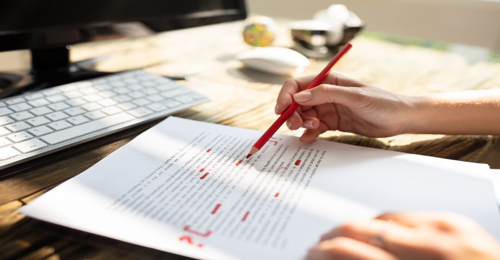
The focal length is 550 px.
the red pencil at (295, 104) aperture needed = 0.7cm.
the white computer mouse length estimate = 10.0cm.
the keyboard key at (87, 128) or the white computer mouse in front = The keyboard key.
